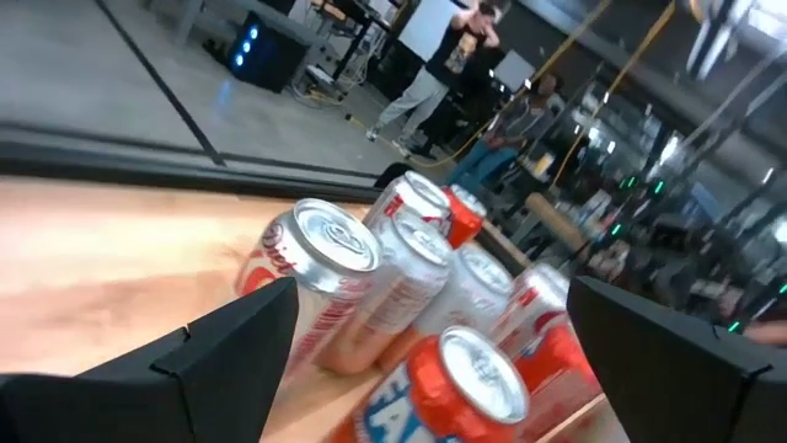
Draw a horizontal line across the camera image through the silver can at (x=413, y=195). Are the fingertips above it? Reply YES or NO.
NO.
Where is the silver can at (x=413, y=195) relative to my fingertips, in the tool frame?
Right 0.5 centimetres, then down 5.0 centimetres, then forward 28.1 centimetres.
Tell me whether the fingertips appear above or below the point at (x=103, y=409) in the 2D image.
Above.
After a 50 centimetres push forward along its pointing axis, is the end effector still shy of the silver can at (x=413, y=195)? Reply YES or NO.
NO.
